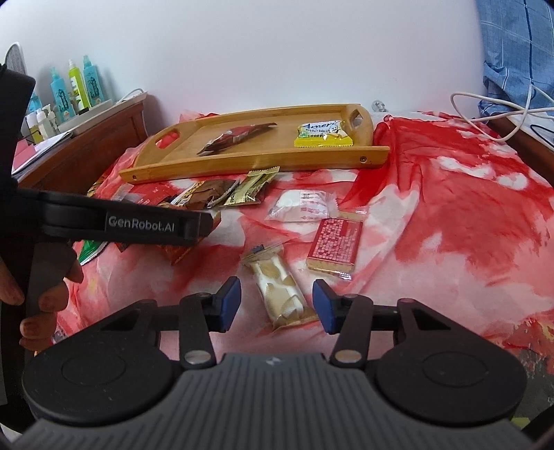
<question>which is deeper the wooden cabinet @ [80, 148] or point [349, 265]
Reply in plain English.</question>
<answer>The wooden cabinet @ [80, 148] is farther.</answer>
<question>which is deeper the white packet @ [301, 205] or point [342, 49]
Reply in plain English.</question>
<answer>Point [342, 49] is farther.</answer>
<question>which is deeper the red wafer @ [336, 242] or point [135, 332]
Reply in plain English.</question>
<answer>The red wafer @ [336, 242] is farther.</answer>
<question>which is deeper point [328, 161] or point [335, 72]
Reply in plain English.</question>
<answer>Point [335, 72] is farther.</answer>
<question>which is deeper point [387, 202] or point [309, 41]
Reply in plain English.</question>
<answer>Point [309, 41] is farther.</answer>
